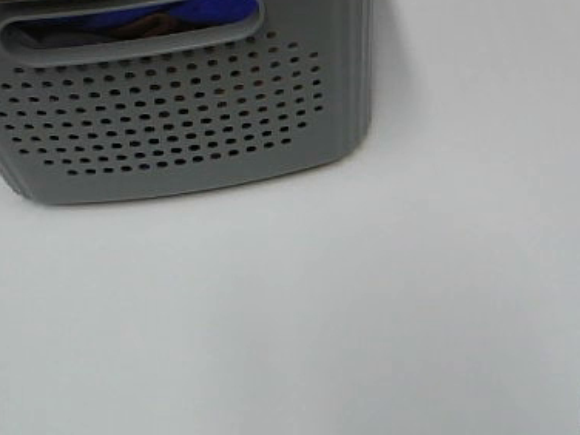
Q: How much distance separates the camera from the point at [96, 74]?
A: Somewhere near 36.8 cm.
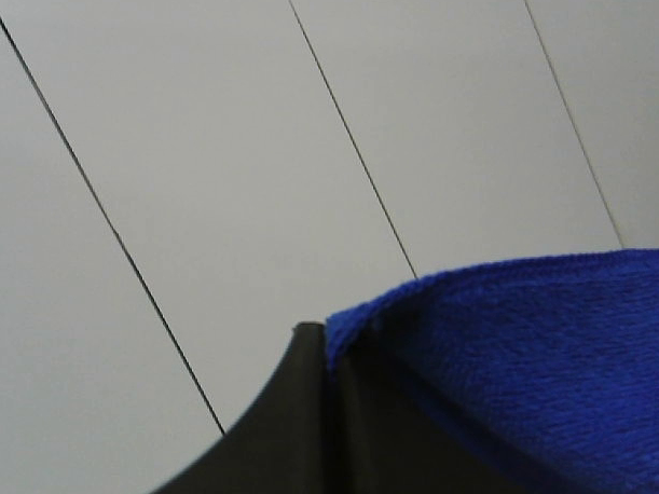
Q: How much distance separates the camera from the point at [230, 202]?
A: Somewhere near 83.2 cm.
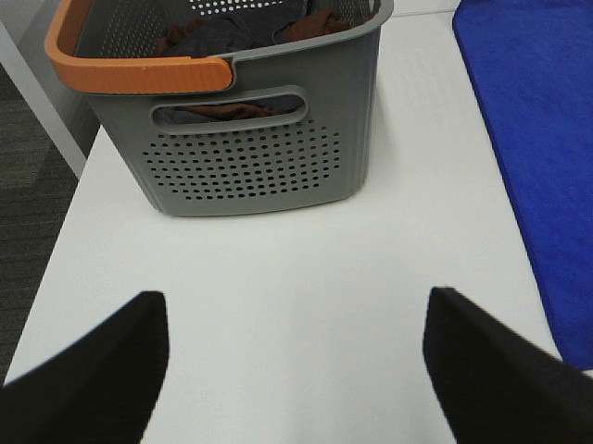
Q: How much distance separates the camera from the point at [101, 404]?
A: Somewhere near 8.2 cm.
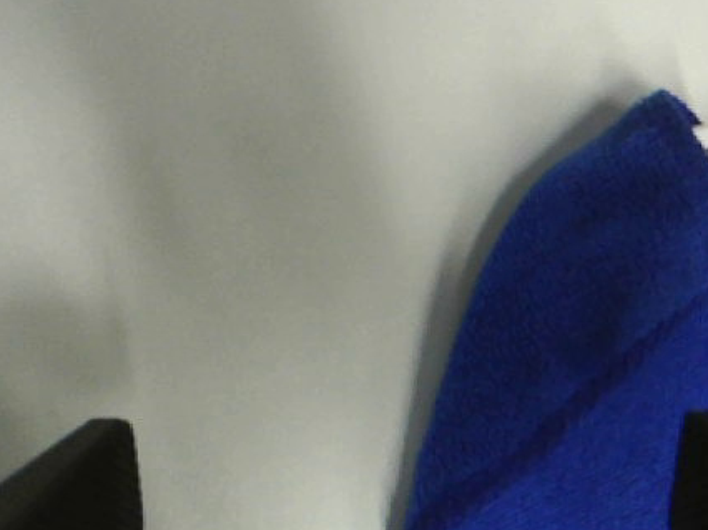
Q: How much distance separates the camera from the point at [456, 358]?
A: Somewhere near 15.4 cm.
